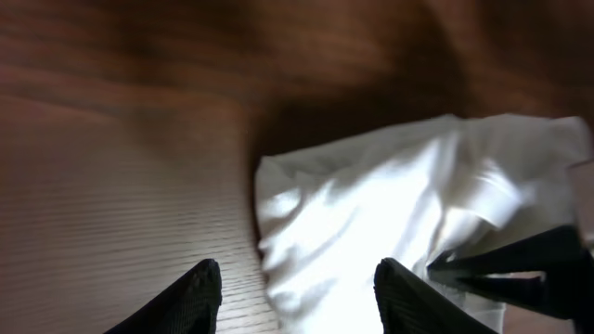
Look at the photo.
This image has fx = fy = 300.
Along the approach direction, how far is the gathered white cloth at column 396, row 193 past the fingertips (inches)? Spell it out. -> four inches
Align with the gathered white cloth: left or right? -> right
